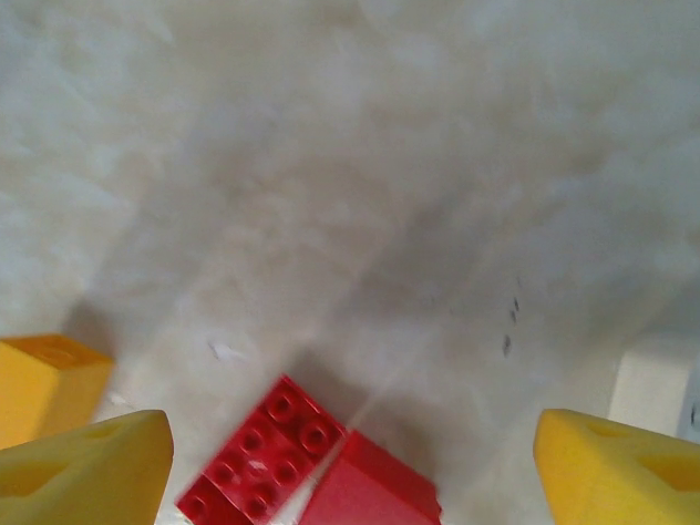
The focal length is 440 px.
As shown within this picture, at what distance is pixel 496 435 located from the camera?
164 mm

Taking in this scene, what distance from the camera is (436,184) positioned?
0.581 ft

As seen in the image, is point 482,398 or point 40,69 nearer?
point 482,398

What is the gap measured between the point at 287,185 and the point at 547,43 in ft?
0.400

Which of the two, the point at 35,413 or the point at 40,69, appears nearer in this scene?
the point at 35,413

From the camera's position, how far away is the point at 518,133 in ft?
0.574

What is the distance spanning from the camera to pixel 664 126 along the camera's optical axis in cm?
16.8

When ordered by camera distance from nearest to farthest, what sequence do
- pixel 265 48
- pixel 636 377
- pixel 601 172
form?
pixel 636 377, pixel 601 172, pixel 265 48

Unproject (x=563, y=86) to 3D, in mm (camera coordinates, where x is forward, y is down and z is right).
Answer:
(175, -71, 86)

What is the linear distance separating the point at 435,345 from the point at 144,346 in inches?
4.84

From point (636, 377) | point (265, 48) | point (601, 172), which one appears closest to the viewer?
point (636, 377)

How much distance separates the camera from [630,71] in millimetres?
172

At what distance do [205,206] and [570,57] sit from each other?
0.538ft

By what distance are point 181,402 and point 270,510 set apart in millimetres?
60

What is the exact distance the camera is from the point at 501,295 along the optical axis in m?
0.169

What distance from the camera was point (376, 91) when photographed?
0.185 metres

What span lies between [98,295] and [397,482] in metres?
0.148

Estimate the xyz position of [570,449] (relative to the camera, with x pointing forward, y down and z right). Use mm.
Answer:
(80, 35, 41)

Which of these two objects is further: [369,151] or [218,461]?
[369,151]

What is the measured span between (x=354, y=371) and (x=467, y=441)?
1.99 inches

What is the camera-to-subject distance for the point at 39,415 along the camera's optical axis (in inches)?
6.10

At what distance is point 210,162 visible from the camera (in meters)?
0.191

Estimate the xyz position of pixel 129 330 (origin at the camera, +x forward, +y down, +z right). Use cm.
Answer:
(18.8, 3.0, -9.6)
